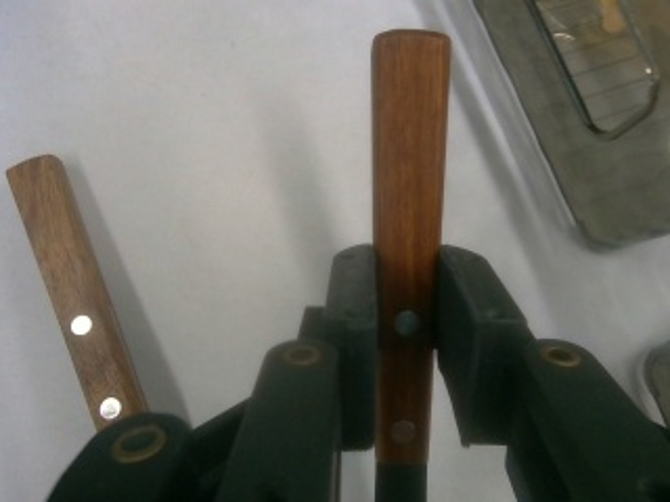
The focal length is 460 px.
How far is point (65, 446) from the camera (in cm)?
14.3
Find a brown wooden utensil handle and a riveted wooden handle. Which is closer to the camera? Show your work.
Brown wooden utensil handle: at (38, 176), depth ≈ 14.8 cm
Riveted wooden handle: at (411, 53), depth ≈ 7.9 cm
Compare the depths: 7.9 < 14.8
Answer: riveted wooden handle
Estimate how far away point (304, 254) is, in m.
0.162
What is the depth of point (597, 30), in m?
0.185
